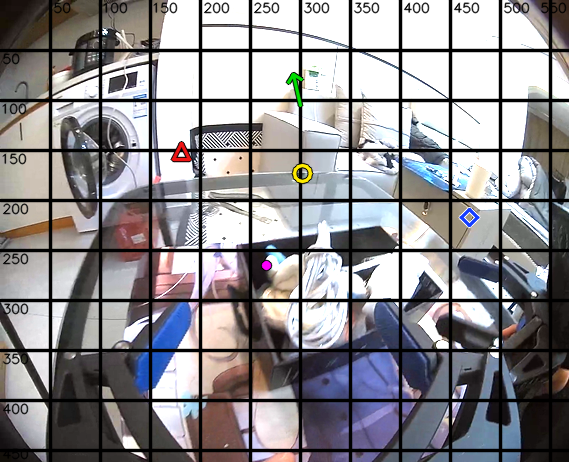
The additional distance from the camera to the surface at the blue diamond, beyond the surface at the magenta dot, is 35 cm.
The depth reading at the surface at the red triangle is 93 cm.
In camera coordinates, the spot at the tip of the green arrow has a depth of 127 cm.
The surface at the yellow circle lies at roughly 59 cm from the camera.
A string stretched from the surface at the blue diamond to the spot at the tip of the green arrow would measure 144 cm.
